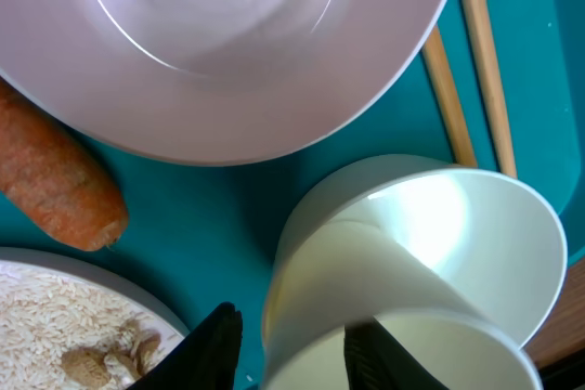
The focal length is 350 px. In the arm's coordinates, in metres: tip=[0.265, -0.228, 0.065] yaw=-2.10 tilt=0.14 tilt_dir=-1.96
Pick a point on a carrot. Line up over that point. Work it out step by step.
Carrot: pixel (36, 163)
Going straight down, the gripper lands at: (285, 292)
Error right in the image ~ -0.078 m
Error up in the image ~ 0.032 m
Image right, in the arm's axes = (cos(yaw), sin(yaw)) = (cos(-2.10), sin(-2.10)) = (-0.505, -0.863)
Image up, in the arm's axes = (-sin(yaw), cos(yaw)) = (0.863, -0.505)
Move = error right * image right + error up * image up = -0.078 * (-0.505, -0.863) + 0.032 * (0.863, -0.505) = (0.067, 0.051) m
Goal = tip + move = (0.265, -0.228) + (0.067, 0.051) = (0.332, -0.177) m
Length of the move = sqrt(0.067**2 + 0.051**2) = 0.084 m
Lined up before the move (within 0.02 m)? 0.084 >= 0.02, so no
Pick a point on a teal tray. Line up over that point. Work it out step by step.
Teal tray: pixel (195, 249)
Going straight down, the gripper lands at: (285, 292)
Error right in the image ~ -0.035 m
Error up in the image ~ -0.020 m, after correcting for the viewing angle (in raw pixels, the point is above the landing spot)
Image right, in the arm's axes = (cos(yaw), sin(yaw)) = (cos(-2.10), sin(-2.10)) = (-0.505, -0.863)
Image up, in the arm's axes = (-sin(yaw), cos(yaw)) = (0.863, -0.505)
Move = error right * image right + error up * image up = -0.035 * (-0.505, -0.863) + (-0.020) * (0.863, -0.505) = (0.000, 0.040) m
Goal = tip + move = (0.265, -0.228) + (0.000, 0.040) = (0.265, -0.188) m
Length of the move = sqrt(0.000**2 + 0.040**2) = 0.040 m
Lined up before the move (within 0.02 m)? 0.040 >= 0.02, so no
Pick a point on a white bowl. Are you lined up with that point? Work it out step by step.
White bowl: pixel (185, 117)
Going straight down, the gripper lands at: (285, 292)
Error right in the image ~ -0.027 m
Error up in the image ~ 0.048 m
Image right, in the arm's axes = (cos(yaw), sin(yaw)) = (cos(-2.10), sin(-2.10)) = (-0.505, -0.863)
Image up, in the arm's axes = (-sin(yaw), cos(yaw)) = (0.863, -0.505)
Move = error right * image right + error up * image up = -0.027 * (-0.505, -0.863) + 0.048 * (0.863, -0.505) = (0.055, -0.001) m
Goal = tip + move = (0.265, -0.228) + (0.055, -0.001) = (0.320, -0.229) m
Length of the move = sqrt(0.055**2 + (-0.001)**2) = 0.055 m
Lined up (within 0.02 m)? 0.055 >= 0.02, so no
